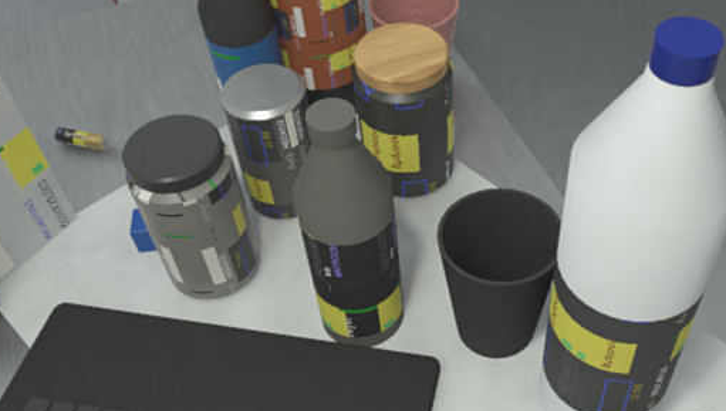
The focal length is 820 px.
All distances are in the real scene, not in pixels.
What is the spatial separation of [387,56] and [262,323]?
9.12 inches

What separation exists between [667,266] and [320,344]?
29.5cm

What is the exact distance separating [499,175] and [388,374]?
0.23m

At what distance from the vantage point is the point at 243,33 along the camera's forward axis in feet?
2.29

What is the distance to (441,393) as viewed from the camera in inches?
23.41

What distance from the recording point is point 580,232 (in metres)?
0.42

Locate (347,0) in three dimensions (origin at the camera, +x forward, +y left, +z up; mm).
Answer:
(726, 12, 176)

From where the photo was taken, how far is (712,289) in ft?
5.34

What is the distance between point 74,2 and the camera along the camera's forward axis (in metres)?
2.53

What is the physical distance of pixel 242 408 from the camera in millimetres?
590

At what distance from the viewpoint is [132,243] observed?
0.72 metres

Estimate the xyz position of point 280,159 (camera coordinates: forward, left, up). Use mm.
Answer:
(670, 65, 36)

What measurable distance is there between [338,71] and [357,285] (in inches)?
10.48

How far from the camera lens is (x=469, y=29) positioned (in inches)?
90.32
